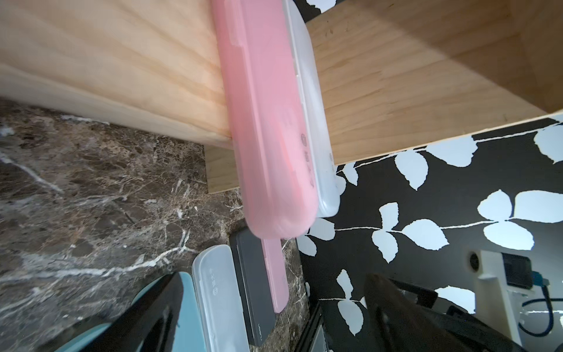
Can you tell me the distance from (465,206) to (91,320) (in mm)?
762

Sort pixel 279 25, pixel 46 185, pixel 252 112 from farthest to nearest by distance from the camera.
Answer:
pixel 46 185 → pixel 279 25 → pixel 252 112

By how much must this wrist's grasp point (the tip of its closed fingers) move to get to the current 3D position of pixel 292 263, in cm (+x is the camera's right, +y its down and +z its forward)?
(4.9, 21.0, 49.9)

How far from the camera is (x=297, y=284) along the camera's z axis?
1.952ft

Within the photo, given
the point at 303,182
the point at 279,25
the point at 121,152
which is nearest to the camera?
the point at 303,182

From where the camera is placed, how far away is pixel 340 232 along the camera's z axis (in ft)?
2.21

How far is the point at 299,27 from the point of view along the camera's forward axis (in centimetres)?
21.3

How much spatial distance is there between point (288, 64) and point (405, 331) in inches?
5.98

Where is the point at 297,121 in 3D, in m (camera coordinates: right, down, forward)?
(0.015, -0.033, 0.138)

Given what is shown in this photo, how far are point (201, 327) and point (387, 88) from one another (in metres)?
0.39

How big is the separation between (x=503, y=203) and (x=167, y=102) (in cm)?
73.9

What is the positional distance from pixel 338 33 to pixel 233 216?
340 millimetres

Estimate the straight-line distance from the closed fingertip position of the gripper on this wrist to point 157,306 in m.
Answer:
0.05

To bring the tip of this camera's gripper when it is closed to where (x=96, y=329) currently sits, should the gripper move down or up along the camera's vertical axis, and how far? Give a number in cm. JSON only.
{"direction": "down", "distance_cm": 9.6}

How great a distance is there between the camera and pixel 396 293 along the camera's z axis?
3.04 inches

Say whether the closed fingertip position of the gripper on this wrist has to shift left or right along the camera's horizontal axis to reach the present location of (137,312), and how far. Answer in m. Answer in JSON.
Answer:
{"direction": "left", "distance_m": 0.048}

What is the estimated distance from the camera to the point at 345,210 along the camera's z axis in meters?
0.66

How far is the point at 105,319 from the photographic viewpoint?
206 mm

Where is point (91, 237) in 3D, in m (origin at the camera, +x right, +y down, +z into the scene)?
(-0.196, 0.067, 0.210)

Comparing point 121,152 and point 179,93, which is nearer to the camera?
point 179,93

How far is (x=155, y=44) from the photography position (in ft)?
0.24

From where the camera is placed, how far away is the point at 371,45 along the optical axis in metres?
0.23

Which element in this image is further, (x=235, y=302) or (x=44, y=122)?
(x=235, y=302)

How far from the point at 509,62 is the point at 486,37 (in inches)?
1.18

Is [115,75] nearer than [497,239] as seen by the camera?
Yes

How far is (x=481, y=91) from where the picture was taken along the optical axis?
0.19 m

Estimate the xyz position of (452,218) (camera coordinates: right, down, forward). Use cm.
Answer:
(47.8, 12.1, 53.5)
